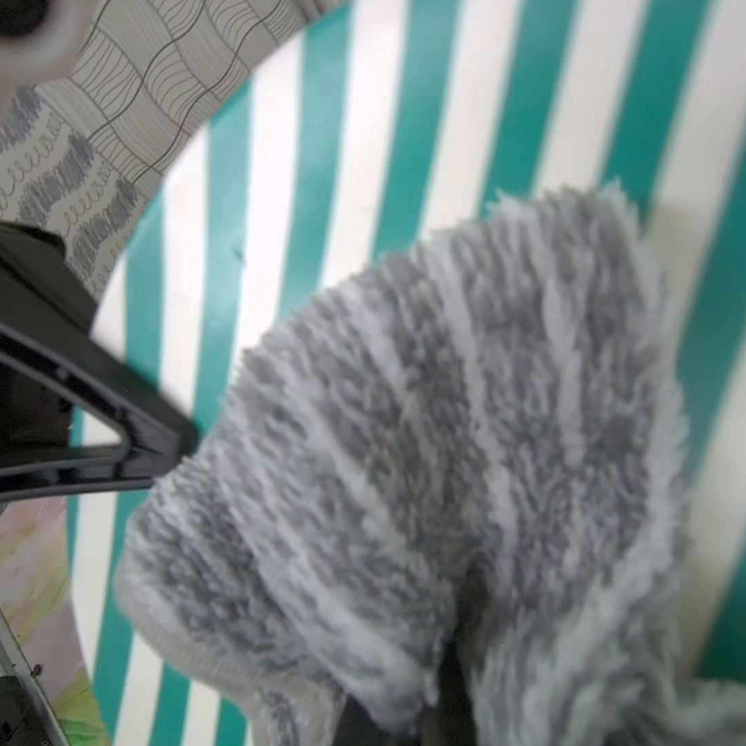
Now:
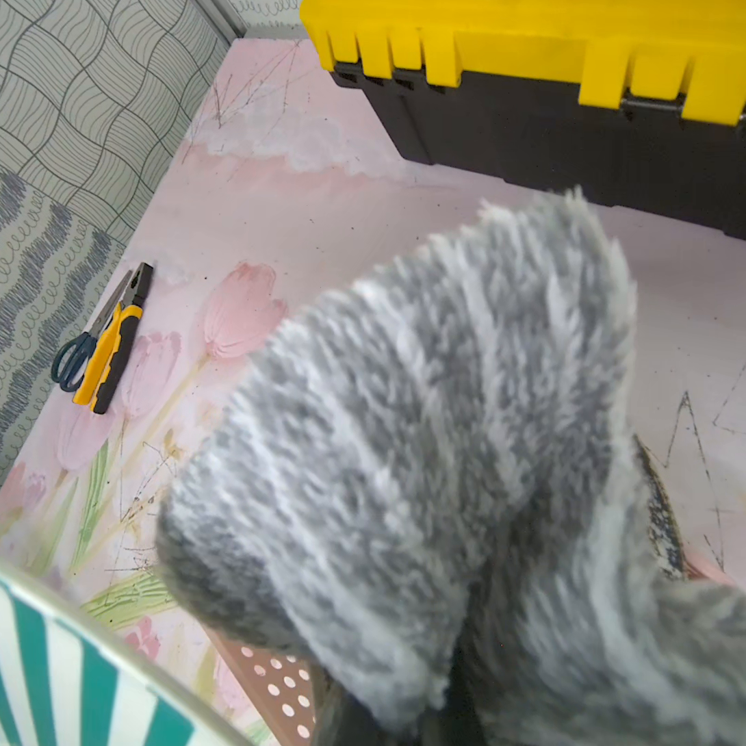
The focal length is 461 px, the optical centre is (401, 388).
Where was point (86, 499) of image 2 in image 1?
hidden
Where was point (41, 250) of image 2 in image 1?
[99, 229]
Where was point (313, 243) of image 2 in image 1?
hidden
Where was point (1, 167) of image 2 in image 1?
[72, 129]
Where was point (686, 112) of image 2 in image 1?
out of view
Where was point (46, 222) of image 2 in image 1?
[110, 199]
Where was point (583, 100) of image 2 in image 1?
out of view
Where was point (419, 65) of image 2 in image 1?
out of view
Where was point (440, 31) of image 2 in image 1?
out of view
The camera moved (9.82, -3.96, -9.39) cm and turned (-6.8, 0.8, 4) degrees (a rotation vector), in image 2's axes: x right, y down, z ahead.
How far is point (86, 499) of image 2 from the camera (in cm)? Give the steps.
In image 1: hidden, so can't triangulate
Estimated depth ≈ 50.9 cm
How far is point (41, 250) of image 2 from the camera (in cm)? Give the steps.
In image 1: (99, 229)
Lens distortion: small, but non-square pixels can throw off triangulation
Estimated depth ≈ 58.1 cm
